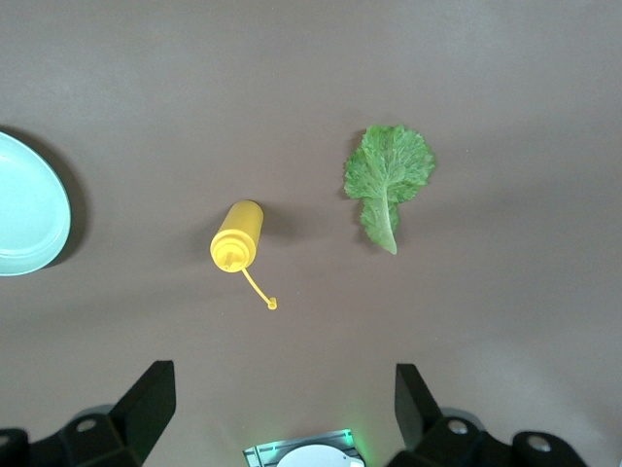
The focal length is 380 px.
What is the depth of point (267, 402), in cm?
64.1
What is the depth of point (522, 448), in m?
0.10
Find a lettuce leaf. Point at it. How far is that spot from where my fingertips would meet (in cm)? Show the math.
Where the fingertips would meet: at (288, 372), depth: about 16.4 cm
Lettuce leaf: at (392, 164), depth: about 49.6 cm
Ahead = object depth - fingertip depth = 49.6 - 16.4 = 33.2 cm
Right of the fingertips: about 11.5 cm
Down from the fingertips: about -15.2 cm
Straight-line distance = sqrt(ahead^2 + right^2 + down^2) = sqrt(33.2^2 + 11.5^2 + (-15.2)^2) = 38.3 cm
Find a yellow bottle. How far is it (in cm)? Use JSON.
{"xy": [234, 243], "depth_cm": 38.5}
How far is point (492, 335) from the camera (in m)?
0.62
